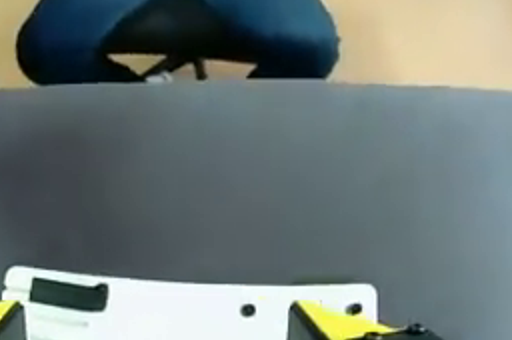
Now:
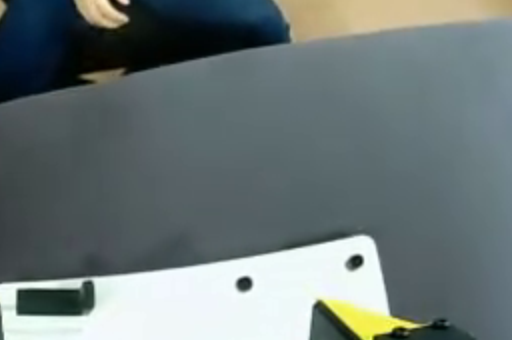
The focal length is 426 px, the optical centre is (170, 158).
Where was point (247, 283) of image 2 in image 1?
[250, 309]
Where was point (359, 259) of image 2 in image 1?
[358, 306]
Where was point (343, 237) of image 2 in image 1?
[347, 282]
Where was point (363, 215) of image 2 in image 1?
[369, 263]
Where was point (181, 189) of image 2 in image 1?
[205, 207]
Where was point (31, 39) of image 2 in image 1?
[79, 13]
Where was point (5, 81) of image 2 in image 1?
[47, 51]
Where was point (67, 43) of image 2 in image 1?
[114, 22]
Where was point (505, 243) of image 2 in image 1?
[496, 317]
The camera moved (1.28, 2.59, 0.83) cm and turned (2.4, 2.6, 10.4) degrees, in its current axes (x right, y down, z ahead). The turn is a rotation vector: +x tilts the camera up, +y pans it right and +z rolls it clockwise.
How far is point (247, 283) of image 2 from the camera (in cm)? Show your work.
Match in image 1: (250, 309)
Lens distortion: too large to triangulate
Depth by eye ≈ 28.3 cm
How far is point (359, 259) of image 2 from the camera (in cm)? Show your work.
Match in image 1: (358, 306)
Lens distortion: too large to triangulate
Depth by eye ≈ 27.4 cm
